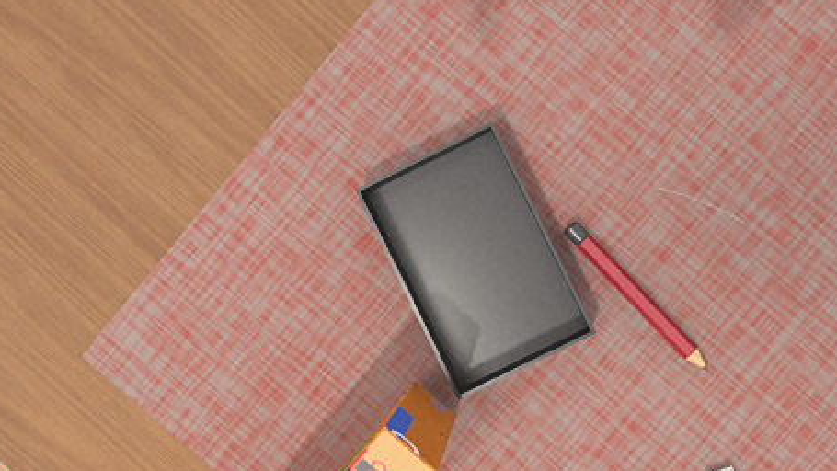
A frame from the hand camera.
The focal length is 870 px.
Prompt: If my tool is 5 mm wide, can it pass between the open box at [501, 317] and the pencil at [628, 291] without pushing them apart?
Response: Yep.

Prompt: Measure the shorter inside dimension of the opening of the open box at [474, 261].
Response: ~65 mm.

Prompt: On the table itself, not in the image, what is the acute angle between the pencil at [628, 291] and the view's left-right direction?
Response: ~46°.

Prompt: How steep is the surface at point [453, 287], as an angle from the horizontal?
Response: ~0°.

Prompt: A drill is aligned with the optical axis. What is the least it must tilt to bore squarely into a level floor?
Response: ~7°.

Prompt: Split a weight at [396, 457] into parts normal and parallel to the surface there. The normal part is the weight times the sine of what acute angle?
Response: ~90°.

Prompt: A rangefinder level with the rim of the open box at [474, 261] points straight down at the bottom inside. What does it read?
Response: ~20 mm.

